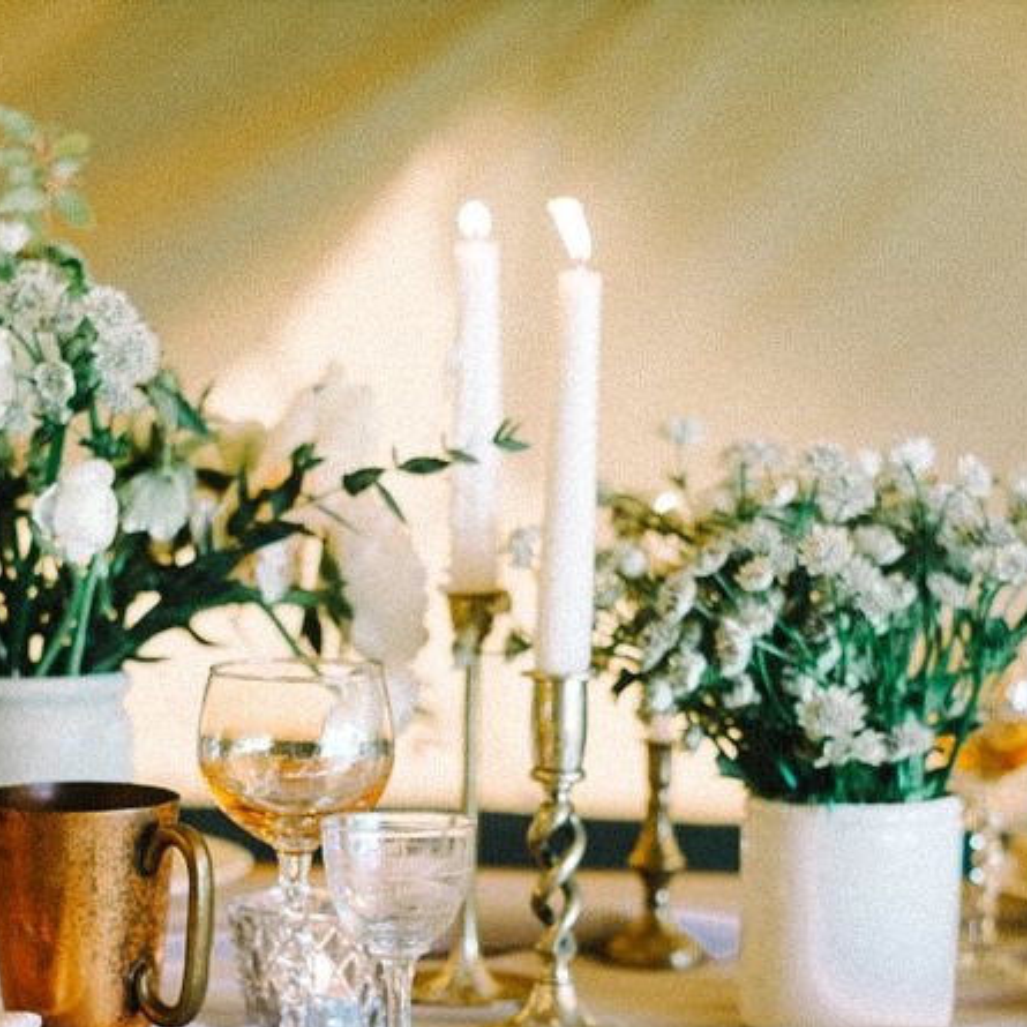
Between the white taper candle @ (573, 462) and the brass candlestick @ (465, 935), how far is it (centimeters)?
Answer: about 24.5 centimetres
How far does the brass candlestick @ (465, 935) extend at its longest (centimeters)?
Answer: about 18.2 centimetres
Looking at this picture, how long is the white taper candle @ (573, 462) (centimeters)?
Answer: about 18.8 centimetres
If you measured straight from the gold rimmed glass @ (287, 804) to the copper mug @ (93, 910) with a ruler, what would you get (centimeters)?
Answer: about 9.8 centimetres
